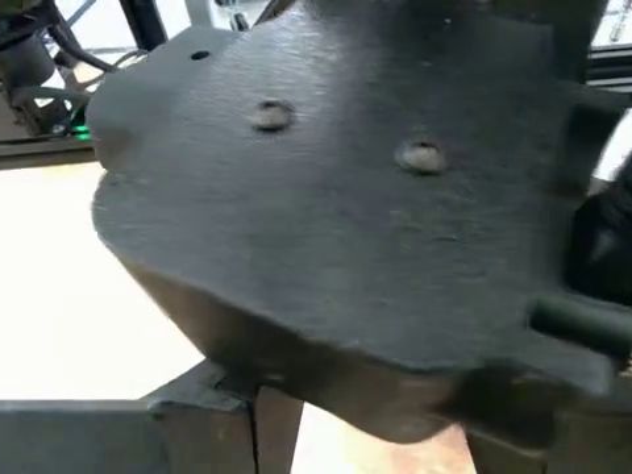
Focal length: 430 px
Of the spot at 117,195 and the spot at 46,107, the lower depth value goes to the spot at 117,195.
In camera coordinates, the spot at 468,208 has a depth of 0.060 m.
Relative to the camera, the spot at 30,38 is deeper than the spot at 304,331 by 0.262 m.
